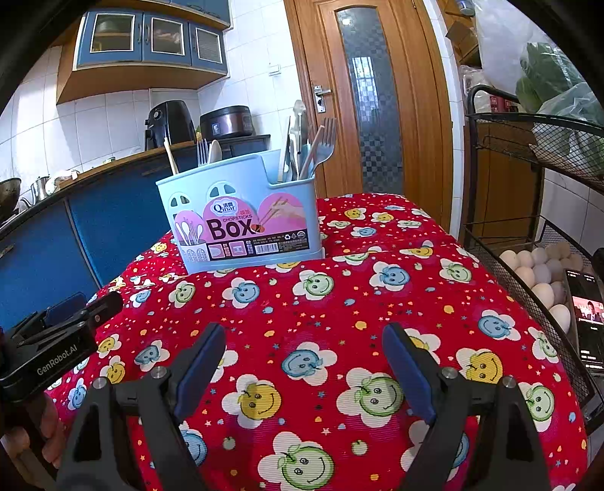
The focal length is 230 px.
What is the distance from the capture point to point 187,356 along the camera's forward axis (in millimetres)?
77

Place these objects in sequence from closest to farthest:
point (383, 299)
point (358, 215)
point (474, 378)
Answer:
point (474, 378), point (383, 299), point (358, 215)

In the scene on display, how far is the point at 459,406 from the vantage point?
47mm

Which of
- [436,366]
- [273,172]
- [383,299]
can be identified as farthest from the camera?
[273,172]

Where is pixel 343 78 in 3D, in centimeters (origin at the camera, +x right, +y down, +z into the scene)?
(23.7, -99.0, 110.3)

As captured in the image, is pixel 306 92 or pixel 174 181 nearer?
pixel 174 181

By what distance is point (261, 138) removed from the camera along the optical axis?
1.338 metres

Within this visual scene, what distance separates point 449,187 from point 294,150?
4.255 ft

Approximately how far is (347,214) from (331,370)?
31.2 cm

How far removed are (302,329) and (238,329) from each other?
0.056 m

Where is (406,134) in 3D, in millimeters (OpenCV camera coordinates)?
(595, -650, 1145)

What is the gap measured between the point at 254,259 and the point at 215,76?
161.0cm

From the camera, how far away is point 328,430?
9.7cm

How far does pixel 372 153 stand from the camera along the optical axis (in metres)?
1.273

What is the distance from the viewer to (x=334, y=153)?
1.338m

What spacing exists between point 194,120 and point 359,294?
69.28 inches

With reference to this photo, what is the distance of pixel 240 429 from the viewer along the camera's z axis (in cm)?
10.2

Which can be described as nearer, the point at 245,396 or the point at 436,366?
the point at 436,366

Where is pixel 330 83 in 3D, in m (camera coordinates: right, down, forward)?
(0.163, -0.970, 1.136)

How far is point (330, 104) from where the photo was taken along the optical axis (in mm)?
1202

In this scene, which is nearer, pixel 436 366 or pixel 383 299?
pixel 436 366

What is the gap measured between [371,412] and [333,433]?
25 millimetres

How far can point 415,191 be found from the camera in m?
1.270
